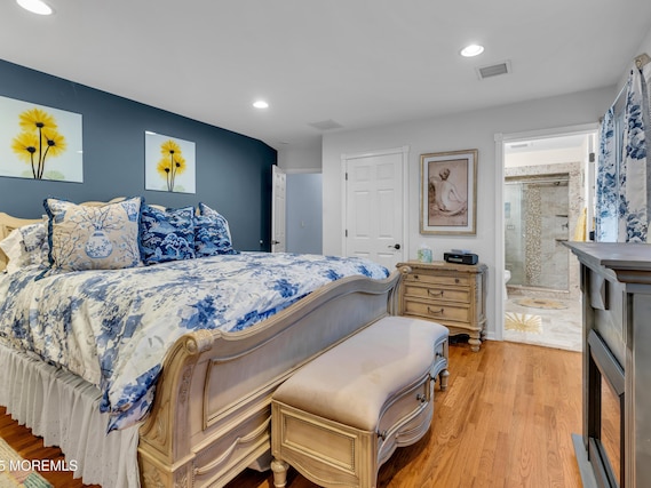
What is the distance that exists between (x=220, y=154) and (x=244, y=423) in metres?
3.54

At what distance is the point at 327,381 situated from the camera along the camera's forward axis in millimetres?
1463

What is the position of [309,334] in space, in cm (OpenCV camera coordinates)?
(-9, 49, 184)

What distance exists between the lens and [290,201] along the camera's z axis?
18.6 feet

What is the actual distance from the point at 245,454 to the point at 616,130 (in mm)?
3140

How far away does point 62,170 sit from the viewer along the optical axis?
9.49 ft

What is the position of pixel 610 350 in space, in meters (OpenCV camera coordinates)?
(1.03, 0.39, 1.23)

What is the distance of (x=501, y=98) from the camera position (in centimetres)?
329

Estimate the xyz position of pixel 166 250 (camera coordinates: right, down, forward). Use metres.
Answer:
(-1.15, 0.05, 2.49)

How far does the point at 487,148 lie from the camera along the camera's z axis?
3553 millimetres

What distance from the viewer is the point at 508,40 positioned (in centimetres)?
229

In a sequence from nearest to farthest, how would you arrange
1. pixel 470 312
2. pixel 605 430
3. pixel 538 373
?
pixel 605 430 < pixel 538 373 < pixel 470 312

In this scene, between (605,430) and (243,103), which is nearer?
(605,430)

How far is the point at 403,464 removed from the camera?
167 cm

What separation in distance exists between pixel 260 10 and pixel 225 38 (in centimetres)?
40

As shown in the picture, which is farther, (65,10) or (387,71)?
(387,71)

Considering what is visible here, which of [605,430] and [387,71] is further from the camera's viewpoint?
[387,71]

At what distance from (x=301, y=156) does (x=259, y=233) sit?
4.47 feet

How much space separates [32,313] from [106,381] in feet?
3.02

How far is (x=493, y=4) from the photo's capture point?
6.30 feet

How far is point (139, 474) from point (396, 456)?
117 cm

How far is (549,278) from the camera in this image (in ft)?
18.7

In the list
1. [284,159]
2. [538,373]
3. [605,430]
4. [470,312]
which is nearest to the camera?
[605,430]
